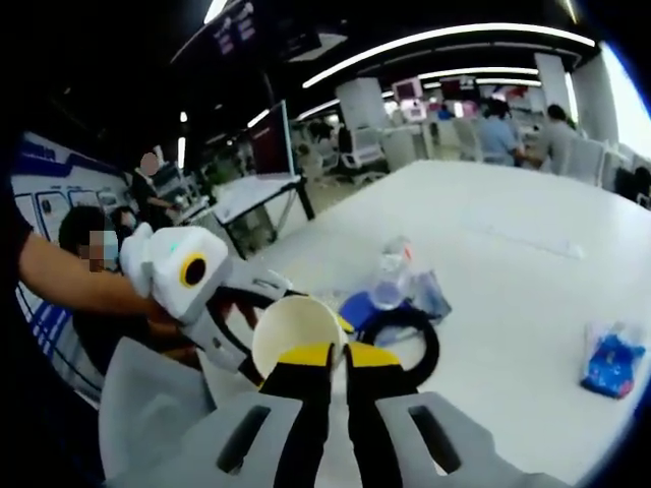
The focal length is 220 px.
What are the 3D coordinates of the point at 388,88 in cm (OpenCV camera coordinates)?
(137.9, -413.4, 440.2)

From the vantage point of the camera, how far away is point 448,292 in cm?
29.7

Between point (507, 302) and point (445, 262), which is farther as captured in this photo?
point (445, 262)

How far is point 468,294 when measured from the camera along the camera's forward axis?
27.9 centimetres

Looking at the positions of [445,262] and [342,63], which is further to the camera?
[342,63]

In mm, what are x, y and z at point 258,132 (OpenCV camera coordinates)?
(-290, -435, 700)

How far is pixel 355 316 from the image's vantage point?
300mm

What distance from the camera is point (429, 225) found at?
47.0 centimetres

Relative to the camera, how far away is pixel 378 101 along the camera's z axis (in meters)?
4.53

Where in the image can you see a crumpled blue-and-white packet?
[610,361]

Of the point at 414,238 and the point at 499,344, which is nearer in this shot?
the point at 499,344

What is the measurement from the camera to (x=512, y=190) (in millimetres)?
493

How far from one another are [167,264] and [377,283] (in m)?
0.26

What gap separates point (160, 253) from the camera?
4.52 inches

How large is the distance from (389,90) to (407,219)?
5728mm

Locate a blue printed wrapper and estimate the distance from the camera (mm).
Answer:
[361, 305], 316 mm

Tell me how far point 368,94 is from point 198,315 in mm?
5964

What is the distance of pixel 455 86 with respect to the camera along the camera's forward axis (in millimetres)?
2105

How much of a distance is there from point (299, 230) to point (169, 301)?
21.46 inches
